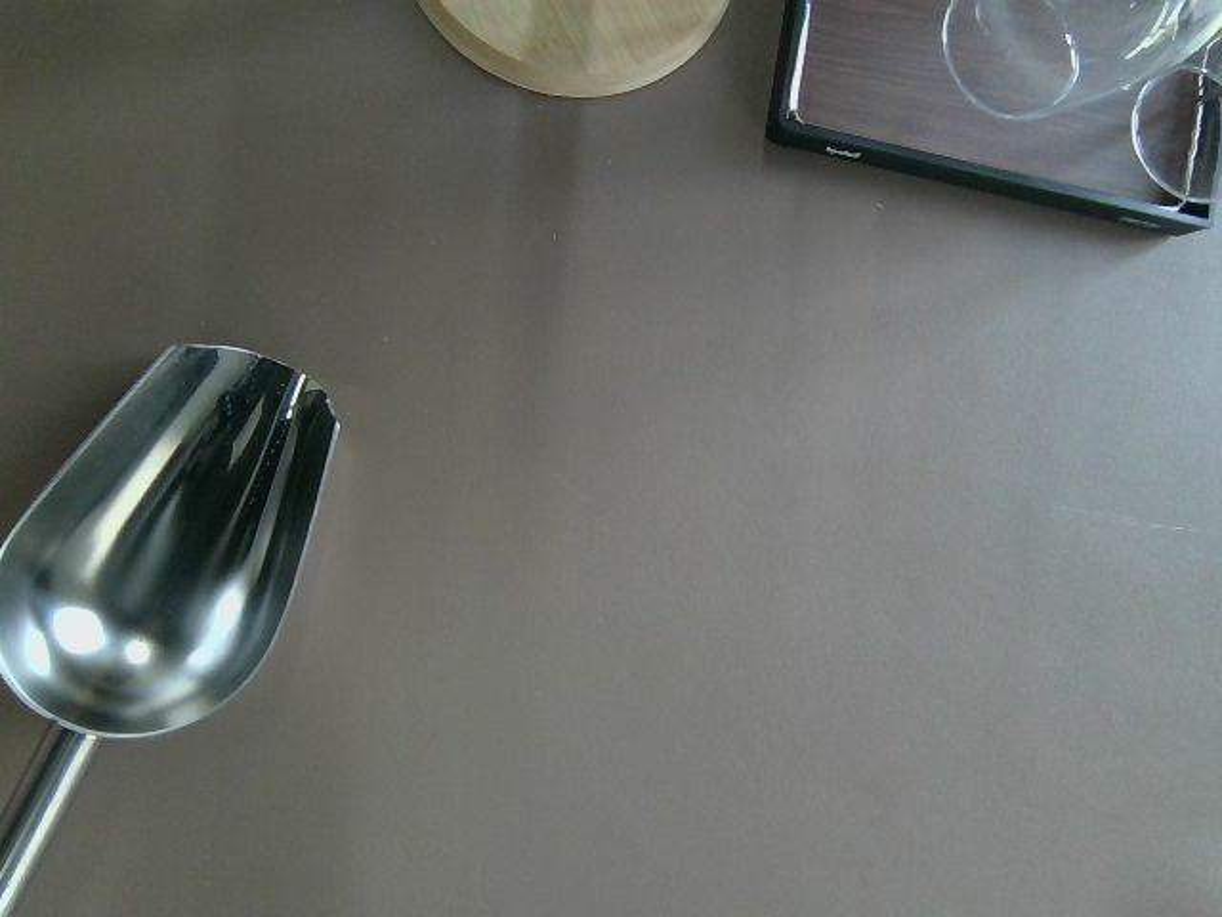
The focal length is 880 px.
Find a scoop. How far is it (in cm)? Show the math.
Pixel: (149, 564)
Opposite edges: (14, 529), (222, 702)
Apparent size = √((222 − 14)² + (702 − 529)²) = 271 px
Real size ≈ 9.7 cm
Distance from the camera = focal length × real size ÷ apparent size = 880 × 9.7 ÷ 271 = 31.5 cm
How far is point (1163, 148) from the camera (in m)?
0.408
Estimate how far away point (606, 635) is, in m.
0.372
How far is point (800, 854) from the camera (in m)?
0.382
